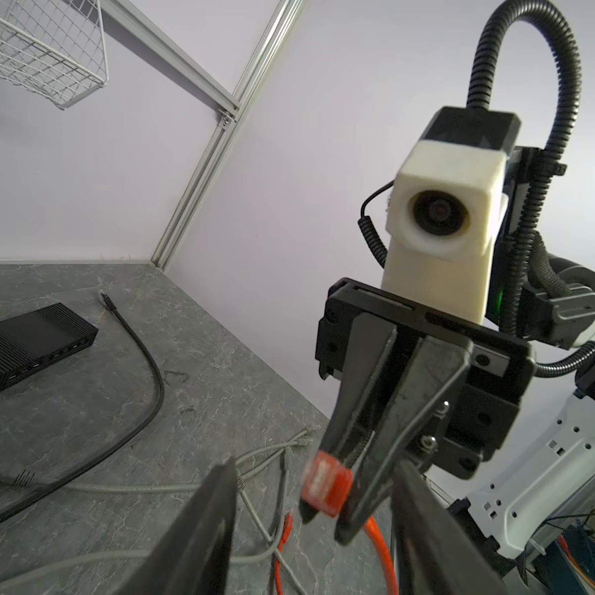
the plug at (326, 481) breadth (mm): 15
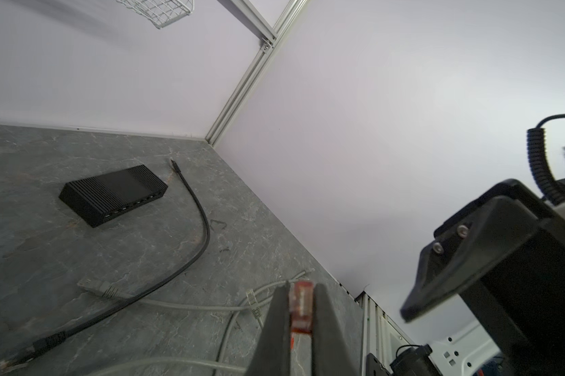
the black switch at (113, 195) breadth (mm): 72
